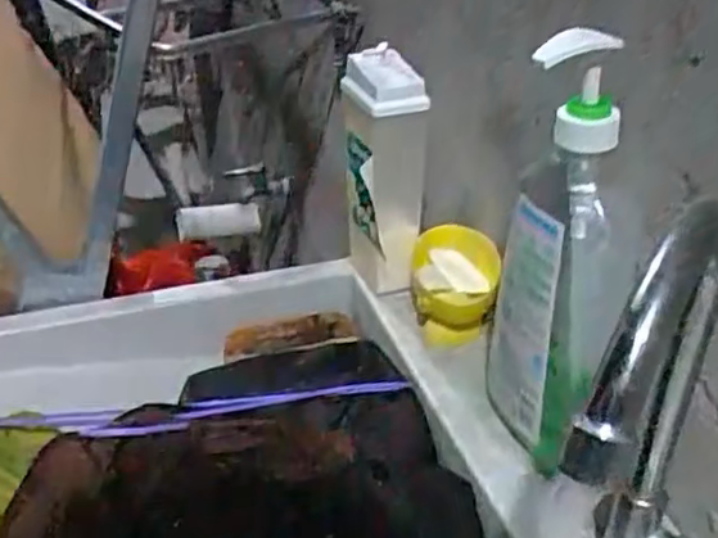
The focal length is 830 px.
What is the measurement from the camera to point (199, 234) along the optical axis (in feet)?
6.233

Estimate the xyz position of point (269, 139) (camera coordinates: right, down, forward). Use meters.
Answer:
(-0.144, -0.207, 1.328)

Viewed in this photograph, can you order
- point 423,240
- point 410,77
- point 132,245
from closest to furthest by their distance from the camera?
1. point 410,77
2. point 423,240
3. point 132,245

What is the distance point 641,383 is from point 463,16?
326 millimetres

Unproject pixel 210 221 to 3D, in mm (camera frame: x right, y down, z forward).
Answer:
(-326, -104, 1818)

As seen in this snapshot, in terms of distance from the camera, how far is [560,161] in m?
0.468

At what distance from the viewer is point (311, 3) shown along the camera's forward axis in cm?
93.2

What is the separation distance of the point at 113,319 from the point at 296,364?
0.165m

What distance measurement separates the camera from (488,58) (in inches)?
23.91

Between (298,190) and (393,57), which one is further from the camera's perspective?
(298,190)

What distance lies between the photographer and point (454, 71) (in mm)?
633

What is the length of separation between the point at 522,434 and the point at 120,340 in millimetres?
361

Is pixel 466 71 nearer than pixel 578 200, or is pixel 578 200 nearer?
pixel 578 200

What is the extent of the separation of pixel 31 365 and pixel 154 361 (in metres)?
0.102

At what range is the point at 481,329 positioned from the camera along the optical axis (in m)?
0.625

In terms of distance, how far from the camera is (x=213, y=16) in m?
1.019

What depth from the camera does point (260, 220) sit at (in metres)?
1.634

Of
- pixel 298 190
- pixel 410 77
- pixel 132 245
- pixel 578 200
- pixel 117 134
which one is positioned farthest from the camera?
pixel 132 245

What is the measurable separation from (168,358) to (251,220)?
37.87 inches

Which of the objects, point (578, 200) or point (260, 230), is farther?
point (260, 230)

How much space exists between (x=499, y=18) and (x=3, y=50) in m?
0.366

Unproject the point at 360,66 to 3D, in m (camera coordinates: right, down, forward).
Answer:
(0.001, -0.158, 0.647)

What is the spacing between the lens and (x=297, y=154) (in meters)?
1.319
